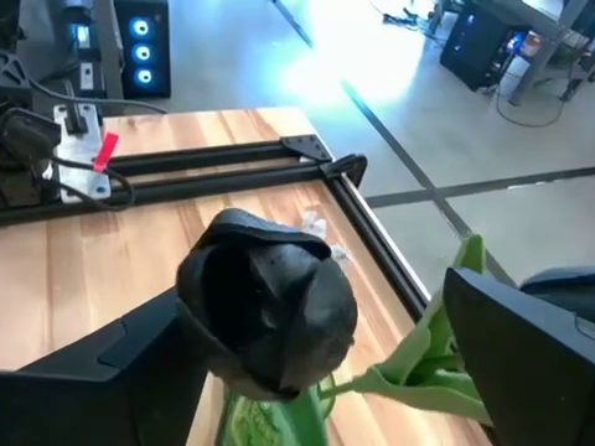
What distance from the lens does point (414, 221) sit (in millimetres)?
1853

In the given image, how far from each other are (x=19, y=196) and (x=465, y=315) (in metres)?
0.465

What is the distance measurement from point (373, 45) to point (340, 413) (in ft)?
10.700

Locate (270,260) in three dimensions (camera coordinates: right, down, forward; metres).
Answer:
(-0.005, 0.008, 0.081)

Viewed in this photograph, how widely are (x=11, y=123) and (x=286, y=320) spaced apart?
0.385m

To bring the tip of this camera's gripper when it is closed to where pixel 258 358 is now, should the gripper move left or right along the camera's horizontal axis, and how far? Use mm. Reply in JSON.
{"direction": "left", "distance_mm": 20}

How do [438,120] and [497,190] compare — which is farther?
[438,120]

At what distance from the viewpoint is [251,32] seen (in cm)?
290.9

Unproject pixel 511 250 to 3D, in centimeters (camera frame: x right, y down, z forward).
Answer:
(98.7, 12.9, 183.5)

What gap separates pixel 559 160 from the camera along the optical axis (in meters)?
2.480

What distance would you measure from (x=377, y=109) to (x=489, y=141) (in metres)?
0.724

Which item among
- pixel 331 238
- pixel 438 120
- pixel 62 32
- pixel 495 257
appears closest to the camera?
pixel 331 238

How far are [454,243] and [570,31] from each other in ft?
6.677

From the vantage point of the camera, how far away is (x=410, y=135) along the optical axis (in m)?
2.356

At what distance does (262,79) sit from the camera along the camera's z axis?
2.477 m

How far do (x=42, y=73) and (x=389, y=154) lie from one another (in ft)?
5.729

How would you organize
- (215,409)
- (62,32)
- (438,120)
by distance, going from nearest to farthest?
1. (215,409)
2. (62,32)
3. (438,120)

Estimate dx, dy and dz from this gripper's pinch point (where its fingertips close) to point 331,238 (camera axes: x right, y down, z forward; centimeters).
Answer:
(3.1, 0.2, 40.0)

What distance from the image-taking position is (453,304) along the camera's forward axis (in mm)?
102

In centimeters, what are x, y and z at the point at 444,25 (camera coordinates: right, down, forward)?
(128.9, -173.1, 347.4)

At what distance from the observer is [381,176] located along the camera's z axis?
2.035m

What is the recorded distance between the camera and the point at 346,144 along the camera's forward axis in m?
2.177

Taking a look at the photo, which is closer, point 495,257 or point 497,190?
point 495,257

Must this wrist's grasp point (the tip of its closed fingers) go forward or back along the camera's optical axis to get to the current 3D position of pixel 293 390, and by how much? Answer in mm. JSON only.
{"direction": "back", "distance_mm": 27}

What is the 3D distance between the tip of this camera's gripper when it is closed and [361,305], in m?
0.354

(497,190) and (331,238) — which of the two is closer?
(331,238)

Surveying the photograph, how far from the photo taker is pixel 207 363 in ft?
0.271
